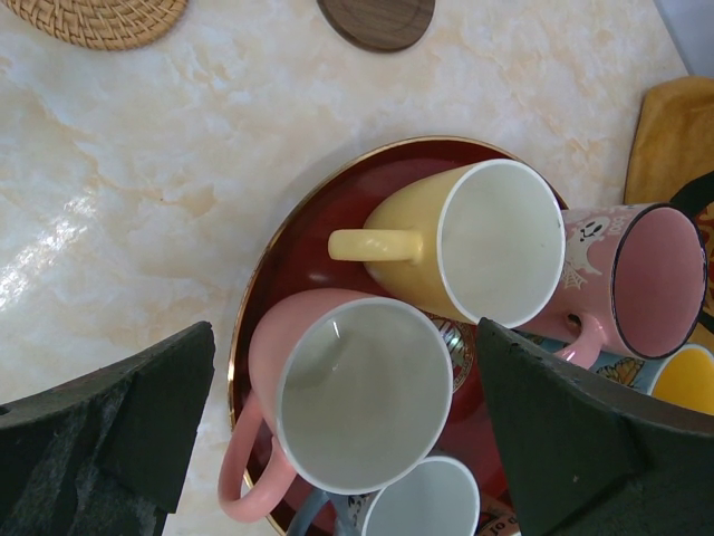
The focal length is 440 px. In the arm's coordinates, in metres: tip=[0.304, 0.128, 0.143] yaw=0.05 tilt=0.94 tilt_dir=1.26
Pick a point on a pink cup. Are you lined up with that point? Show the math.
Pink cup: pixel (628, 298)
Going straight down, the gripper lands at: (313, 320)
Error right in the image ≈ 0.217 m
Error up in the image ≈ 0.002 m
Image right, in the arm's axes = (cos(yaw), sin(yaw)) = (cos(0.05), sin(0.05)) = (0.999, 0.050)
Image up, in the arm's axes = (-sin(yaw), cos(yaw)) = (-0.050, 0.999)
Move = error right × image right + error up × image up = 0.217 × (0.999, 0.050) + 0.002 × (-0.050, 0.999) = (0.217, 0.013) m
Target = tip + move = (0.304, 0.128) + (0.217, 0.013) = (0.521, 0.141) m
Distance to move = √(0.217² + 0.013²) = 0.217 m
Lined up (within 0.02 m)? 0.217 ≥ 0.02, so no
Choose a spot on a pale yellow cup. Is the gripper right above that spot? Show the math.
Pale yellow cup: pixel (464, 245)
Going straight down, the gripper lands at: (313, 320)
Error right in the image ≈ 0.116 m
Error up in the image ≈ 0.035 m
Image right, in the arm's axes = (cos(yaw), sin(yaw)) = (cos(0.05), sin(0.05)) = (0.999, 0.050)
Image up, in the arm's axes = (-sin(yaw), cos(yaw)) = (-0.050, 0.999)
Move = error right × image right + error up × image up = 0.116 × (0.999, 0.050) + 0.035 × (-0.050, 0.999) = (0.114, 0.041) m
Target = tip + move = (0.304, 0.128) + (0.114, 0.041) = (0.418, 0.169) m
Distance to move = √(0.114² + 0.041²) = 0.121 m
Lined up (within 0.02 m)? 0.121 ≥ 0.02, so no
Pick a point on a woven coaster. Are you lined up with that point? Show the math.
Woven coaster: pixel (100, 25)
Going straight down, the gripper lands at: (313, 320)
Error right in the image ≈ -0.081 m
Error up in the image ≈ 0.142 m
Image right, in the arm's axes = (cos(yaw), sin(yaw)) = (cos(0.05), sin(0.05)) = (0.999, 0.050)
Image up, in the arm's axes = (-sin(yaw), cos(yaw)) = (-0.050, 0.999)
Move = error right × image right + error up × image up = -0.081 × (0.999, 0.050) + 0.142 × (-0.050, 0.999) = (-0.088, 0.138) m
Target = tip + move = (0.304, 0.128) + (-0.088, 0.138) = (0.216, 0.266) m
Distance to move = √((-0.088)² + 0.138²) = 0.164 m
Lined up (within 0.02 m)? 0.164 ≥ 0.02, so no
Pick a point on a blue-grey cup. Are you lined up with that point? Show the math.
Blue-grey cup: pixel (435, 499)
Going straight down, the gripper lands at: (313, 320)
Error right in the image ≈ 0.081 m
Error up in the image ≈ -0.104 m
Image right, in the arm's axes = (cos(yaw), sin(yaw)) = (cos(0.05), sin(0.05)) = (0.999, 0.050)
Image up, in the arm's axes = (-sin(yaw), cos(yaw)) = (-0.050, 0.999)
Move = error right × image right + error up × image up = 0.081 × (0.999, 0.050) + (-0.104) × (-0.050, 0.999) = (0.086, -0.100) m
Target = tip + move = (0.304, 0.128) + (0.086, -0.100) = (0.390, 0.028) m
Distance to move = √(0.086² + (-0.100)²) = 0.132 m
Lined up (within 0.02 m)? 0.132 ≥ 0.02, so no
